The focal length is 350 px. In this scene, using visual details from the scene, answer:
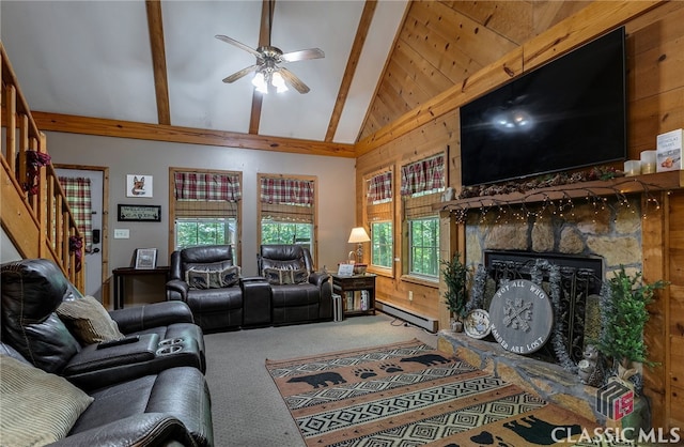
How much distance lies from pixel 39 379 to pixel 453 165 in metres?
3.82

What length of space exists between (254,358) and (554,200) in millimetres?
2969

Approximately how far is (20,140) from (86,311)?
1.57m

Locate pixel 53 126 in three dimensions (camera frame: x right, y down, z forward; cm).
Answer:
(-391, -131, 477)

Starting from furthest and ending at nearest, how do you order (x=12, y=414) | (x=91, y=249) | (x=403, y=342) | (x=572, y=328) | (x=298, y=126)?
1. (x=298, y=126)
2. (x=91, y=249)
3. (x=403, y=342)
4. (x=572, y=328)
5. (x=12, y=414)

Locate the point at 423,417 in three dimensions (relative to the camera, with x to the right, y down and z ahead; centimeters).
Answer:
(53, 127, 230)

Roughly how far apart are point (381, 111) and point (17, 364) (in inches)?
207

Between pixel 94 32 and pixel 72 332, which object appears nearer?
pixel 72 332

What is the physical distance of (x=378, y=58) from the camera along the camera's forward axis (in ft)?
17.1

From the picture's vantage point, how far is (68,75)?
451 centimetres

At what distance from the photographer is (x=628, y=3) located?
93.6 inches

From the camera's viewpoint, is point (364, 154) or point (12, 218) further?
point (364, 154)

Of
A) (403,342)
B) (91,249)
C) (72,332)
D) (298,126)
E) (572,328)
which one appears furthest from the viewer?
(298,126)

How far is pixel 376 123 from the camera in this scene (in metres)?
5.83

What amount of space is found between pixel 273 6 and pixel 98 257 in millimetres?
4106

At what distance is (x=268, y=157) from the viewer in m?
5.86

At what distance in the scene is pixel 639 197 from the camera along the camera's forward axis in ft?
7.51

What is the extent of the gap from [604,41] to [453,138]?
1700 millimetres

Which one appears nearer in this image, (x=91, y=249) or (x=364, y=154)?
(x=91, y=249)

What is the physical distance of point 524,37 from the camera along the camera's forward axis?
320cm

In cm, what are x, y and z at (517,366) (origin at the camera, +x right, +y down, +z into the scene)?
(135, 110, 271)

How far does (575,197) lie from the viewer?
98.3 inches

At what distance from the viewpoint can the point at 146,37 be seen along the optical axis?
14.3ft
